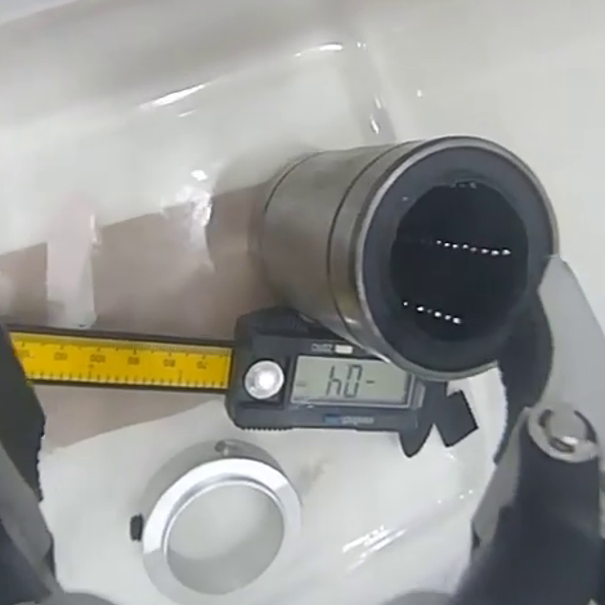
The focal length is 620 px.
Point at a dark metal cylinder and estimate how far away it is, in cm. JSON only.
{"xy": [458, 238], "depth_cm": 14.3}
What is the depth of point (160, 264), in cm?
18.2
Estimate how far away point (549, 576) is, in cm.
7.1
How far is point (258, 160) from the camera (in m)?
0.187
